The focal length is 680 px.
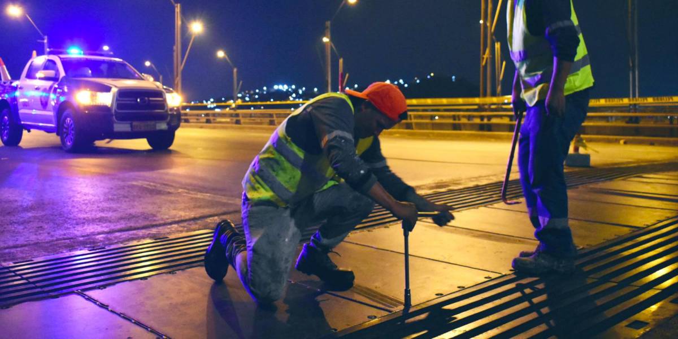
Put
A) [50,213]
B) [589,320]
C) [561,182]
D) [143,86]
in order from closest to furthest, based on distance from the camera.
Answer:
[589,320] → [561,182] → [50,213] → [143,86]

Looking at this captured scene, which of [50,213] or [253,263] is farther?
[50,213]

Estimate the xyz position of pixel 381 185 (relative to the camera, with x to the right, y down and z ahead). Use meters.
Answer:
(0.22, 0.08, 3.62)

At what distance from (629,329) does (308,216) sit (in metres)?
1.70

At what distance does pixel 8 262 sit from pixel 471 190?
499 centimetres

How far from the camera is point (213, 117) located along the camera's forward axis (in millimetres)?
34250

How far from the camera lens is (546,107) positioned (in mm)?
3871

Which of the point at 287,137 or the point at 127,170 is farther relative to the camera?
the point at 127,170

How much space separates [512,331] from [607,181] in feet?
19.1

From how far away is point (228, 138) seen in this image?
19094 mm

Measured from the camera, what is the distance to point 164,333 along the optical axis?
122 inches

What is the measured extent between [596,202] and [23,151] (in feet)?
36.6

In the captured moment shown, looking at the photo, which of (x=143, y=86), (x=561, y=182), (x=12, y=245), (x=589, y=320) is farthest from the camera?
(x=143, y=86)

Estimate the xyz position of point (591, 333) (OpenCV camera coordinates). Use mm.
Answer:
(1130, 734, 3047)

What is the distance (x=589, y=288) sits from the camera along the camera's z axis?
3.71 meters

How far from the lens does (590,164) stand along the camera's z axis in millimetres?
10773

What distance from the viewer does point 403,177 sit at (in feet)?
30.2

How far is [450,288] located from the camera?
3758 millimetres

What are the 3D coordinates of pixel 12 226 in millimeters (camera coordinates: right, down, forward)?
(-2737, 480, 5707)

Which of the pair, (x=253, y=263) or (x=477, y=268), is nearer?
(x=253, y=263)

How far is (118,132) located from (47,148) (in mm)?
2389

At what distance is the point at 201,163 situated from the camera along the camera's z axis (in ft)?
36.6

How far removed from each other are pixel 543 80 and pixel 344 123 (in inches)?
56.8
